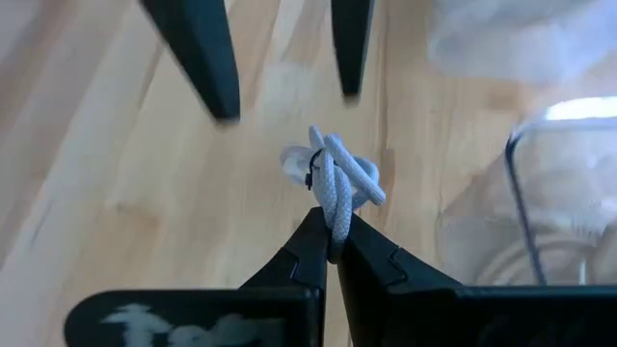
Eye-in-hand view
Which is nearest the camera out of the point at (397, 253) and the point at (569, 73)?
point at (397, 253)
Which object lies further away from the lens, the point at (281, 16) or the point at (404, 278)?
point at (281, 16)
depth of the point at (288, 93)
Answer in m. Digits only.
0.249
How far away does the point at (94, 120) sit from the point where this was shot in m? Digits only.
0.234
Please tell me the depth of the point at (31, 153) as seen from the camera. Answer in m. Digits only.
0.223
